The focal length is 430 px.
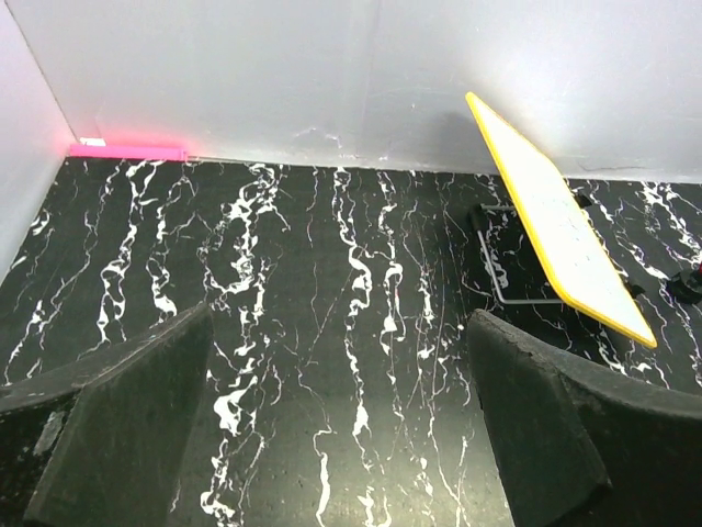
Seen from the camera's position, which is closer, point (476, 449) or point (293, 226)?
point (476, 449)

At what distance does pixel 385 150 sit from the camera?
614 mm

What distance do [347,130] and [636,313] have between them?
0.412 metres

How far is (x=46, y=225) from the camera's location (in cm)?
50.8

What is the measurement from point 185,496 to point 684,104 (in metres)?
0.730

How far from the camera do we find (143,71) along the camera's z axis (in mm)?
522

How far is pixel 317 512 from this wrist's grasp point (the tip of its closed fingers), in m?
0.282

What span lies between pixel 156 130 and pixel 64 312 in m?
0.275

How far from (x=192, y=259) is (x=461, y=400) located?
17.44 inches

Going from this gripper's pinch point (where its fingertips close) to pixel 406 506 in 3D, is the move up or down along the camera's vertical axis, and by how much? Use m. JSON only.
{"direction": "down", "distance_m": 0.188}

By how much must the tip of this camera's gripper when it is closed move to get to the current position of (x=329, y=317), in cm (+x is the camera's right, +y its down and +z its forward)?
(-1.3, 3.7, 32.1)

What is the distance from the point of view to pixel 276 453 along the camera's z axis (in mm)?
384

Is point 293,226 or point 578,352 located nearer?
point 578,352

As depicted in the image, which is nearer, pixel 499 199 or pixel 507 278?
pixel 507 278

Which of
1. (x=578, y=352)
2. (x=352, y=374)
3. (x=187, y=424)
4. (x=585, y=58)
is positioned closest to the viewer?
(x=187, y=424)

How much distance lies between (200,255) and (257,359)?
151 millimetres

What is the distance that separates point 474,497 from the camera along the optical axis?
0.320 ft

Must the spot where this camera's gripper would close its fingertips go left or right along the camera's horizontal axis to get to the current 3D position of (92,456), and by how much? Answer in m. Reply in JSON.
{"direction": "left", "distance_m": 0.032}

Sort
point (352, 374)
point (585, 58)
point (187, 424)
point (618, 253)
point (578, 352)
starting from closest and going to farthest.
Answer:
point (187, 424), point (352, 374), point (578, 352), point (585, 58), point (618, 253)

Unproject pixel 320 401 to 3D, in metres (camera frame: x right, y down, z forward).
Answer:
(-0.021, 0.130, 0.415)

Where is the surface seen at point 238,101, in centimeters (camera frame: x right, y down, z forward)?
(-13.5, -21.3, 55.3)

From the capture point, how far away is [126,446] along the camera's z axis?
67mm

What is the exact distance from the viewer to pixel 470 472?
0.333 feet

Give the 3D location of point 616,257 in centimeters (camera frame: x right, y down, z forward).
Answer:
(36.0, -1.2, 56.0)

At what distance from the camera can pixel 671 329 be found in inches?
19.65

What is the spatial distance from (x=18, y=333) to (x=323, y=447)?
326mm

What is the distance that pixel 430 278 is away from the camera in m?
0.513
